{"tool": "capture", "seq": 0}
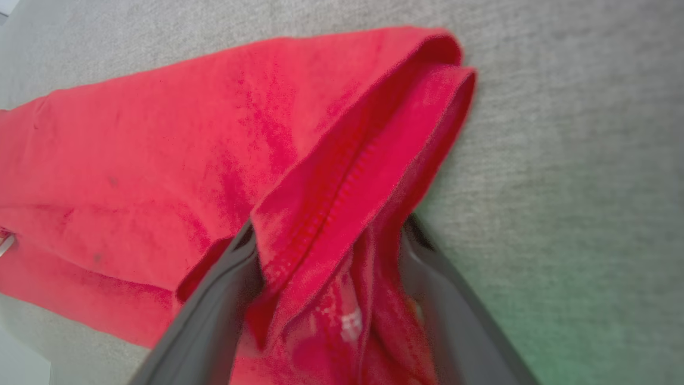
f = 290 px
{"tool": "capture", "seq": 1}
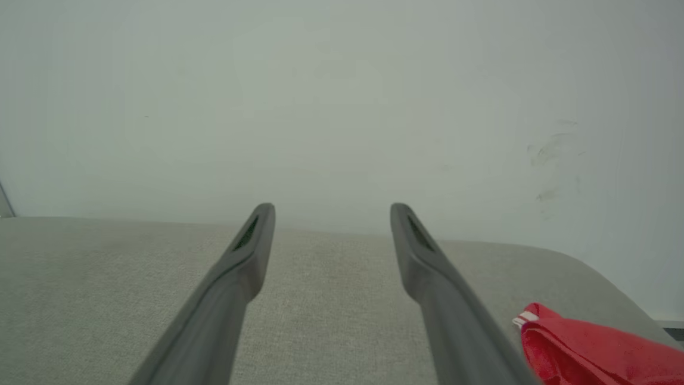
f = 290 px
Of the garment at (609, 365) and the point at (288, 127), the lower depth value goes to the garment at (609, 365).
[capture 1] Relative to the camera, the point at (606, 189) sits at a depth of 0.582 m.
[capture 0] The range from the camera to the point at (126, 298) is 0.159 m.
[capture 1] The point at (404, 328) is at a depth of 0.290 m.
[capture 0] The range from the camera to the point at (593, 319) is 0.071 m.
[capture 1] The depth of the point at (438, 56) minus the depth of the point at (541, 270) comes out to 0.132 m.
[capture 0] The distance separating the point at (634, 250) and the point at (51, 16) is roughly 0.384 m.
